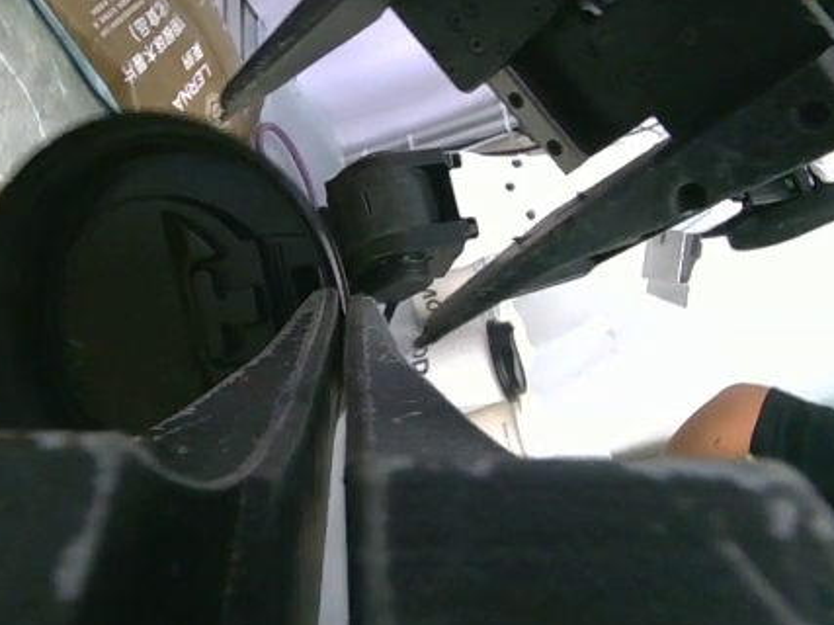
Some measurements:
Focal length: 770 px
[INFO] the black lid at <147, 254> sideways correction: 4.6 centimeters left
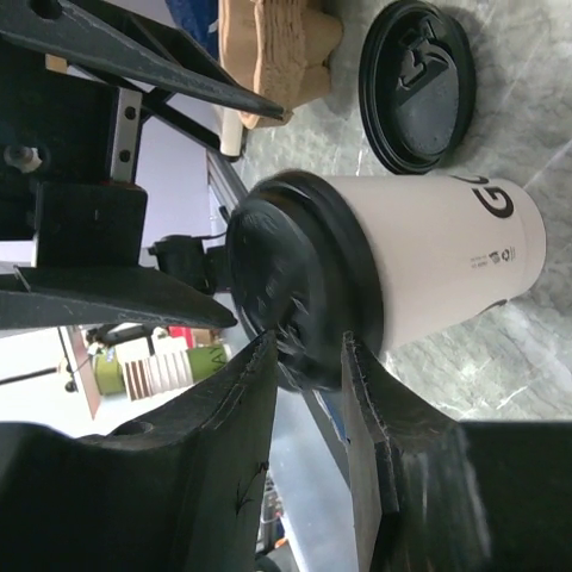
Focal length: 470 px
[INFO] the black lid at <416, 64> sideways correction: 5.5 centimeters right
